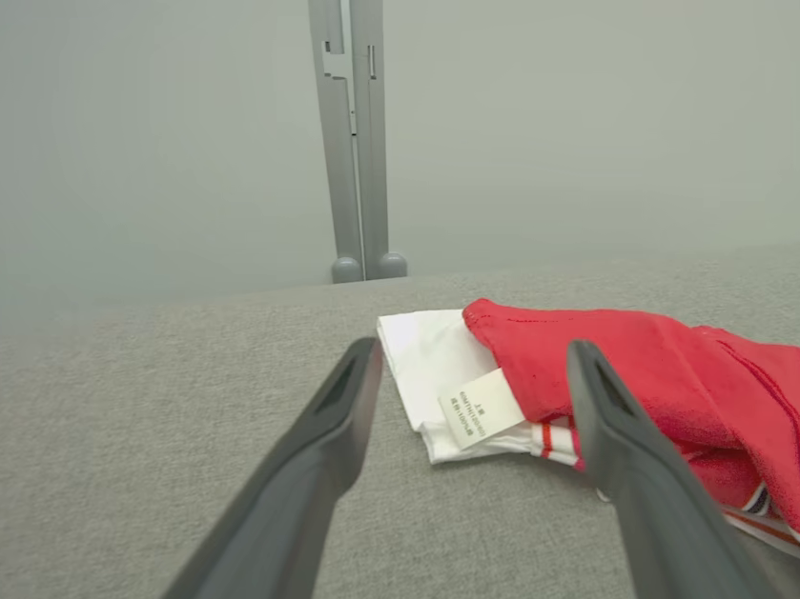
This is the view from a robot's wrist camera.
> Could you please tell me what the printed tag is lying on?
The printed tag is lying on the white fabric.
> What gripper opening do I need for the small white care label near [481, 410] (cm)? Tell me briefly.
Around 3.1 cm across.
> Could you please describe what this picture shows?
Red and white fabric items with a printed tag lie on a grey textured surface between two dark gripper fingers, with grey metal uprights and a pale panel behind.
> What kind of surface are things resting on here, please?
A grey, fabric-like surface
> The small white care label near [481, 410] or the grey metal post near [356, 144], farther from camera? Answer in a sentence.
I think the grey metal post.
